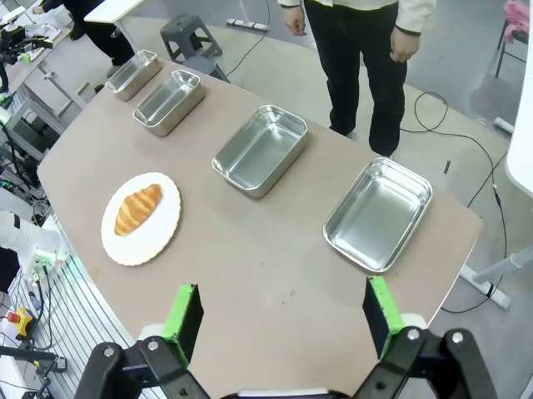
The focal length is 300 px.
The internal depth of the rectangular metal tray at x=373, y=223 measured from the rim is 51 mm.
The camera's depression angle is 61°.
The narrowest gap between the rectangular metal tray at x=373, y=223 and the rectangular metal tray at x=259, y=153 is 125 mm.
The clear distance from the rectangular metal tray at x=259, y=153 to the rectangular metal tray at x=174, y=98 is 189 mm.
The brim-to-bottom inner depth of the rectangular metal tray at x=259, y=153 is 52 mm.
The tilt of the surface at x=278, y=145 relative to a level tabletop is 3°.
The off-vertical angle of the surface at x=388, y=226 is 90°.
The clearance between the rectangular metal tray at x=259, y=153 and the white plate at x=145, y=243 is 97 mm.
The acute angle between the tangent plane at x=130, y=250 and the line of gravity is 84°.
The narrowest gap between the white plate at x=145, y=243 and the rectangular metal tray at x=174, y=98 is 104 mm.
